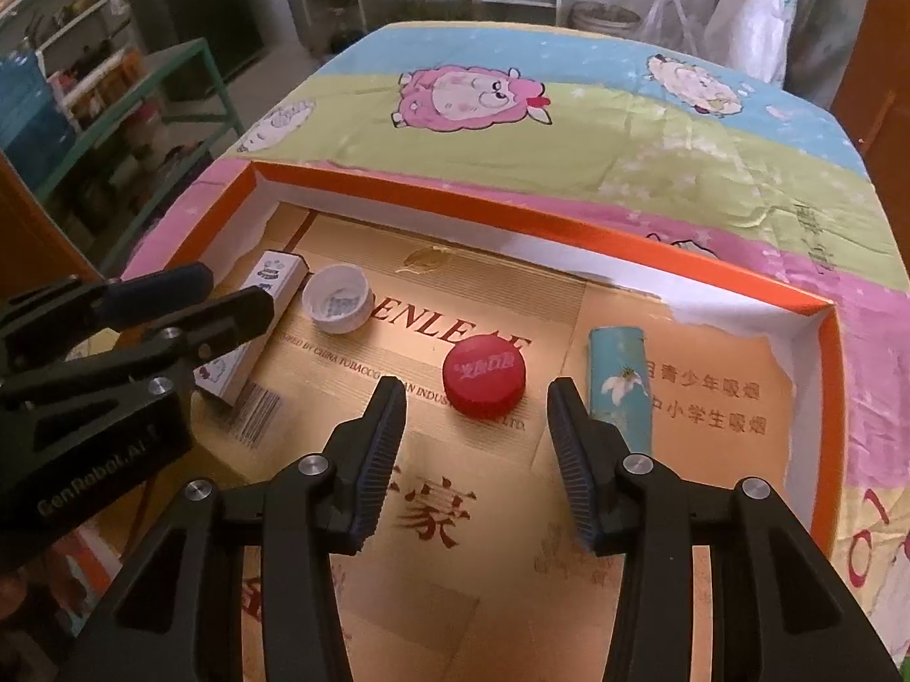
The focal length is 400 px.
Which edge of the photo, right or left, is the teal lighter farther from?
Answer: left
If the image is split into two equal columns numbered 0 and 1 from the right, which holds the teal lighter, column 0 or column 1?
Answer: column 0
